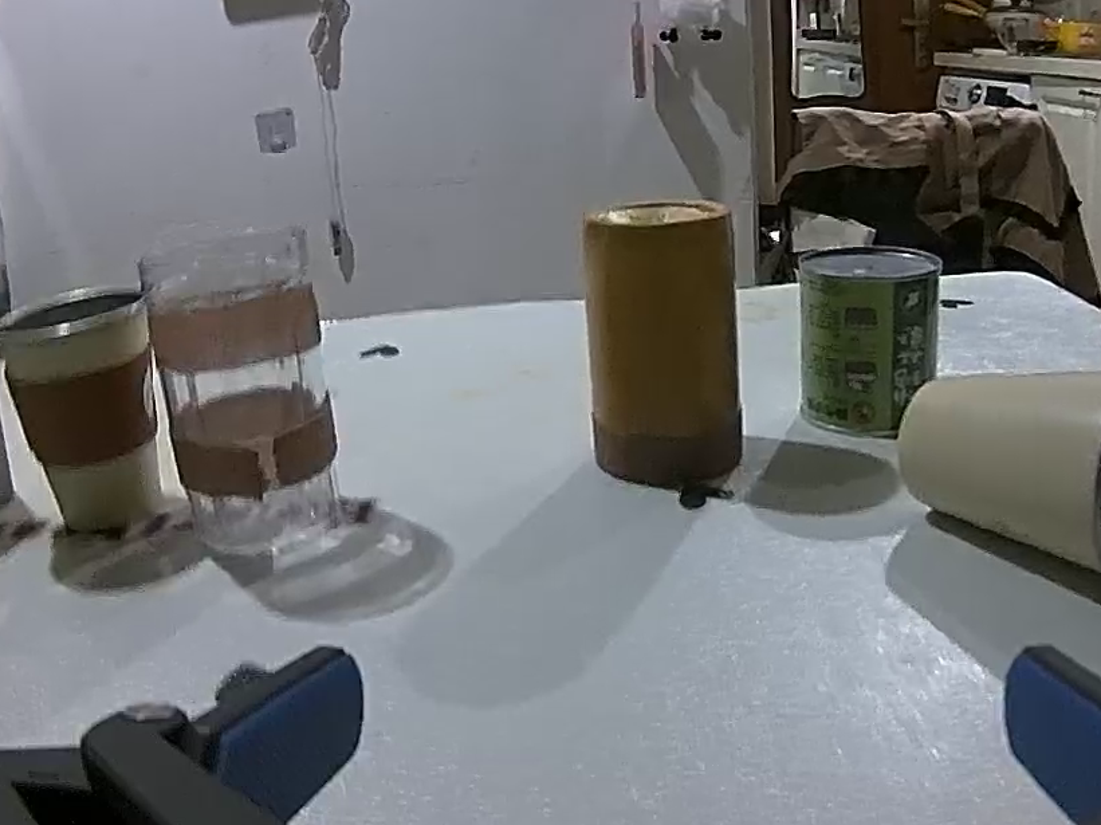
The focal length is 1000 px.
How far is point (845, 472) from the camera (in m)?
0.444
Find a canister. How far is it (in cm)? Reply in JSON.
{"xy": [661, 342], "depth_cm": 42.5}
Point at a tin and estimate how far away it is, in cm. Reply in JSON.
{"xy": [869, 340], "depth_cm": 46.8}
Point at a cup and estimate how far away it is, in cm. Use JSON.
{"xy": [1054, 467], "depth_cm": 32.3}
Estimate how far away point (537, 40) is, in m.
1.222
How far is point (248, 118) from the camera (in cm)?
120.1
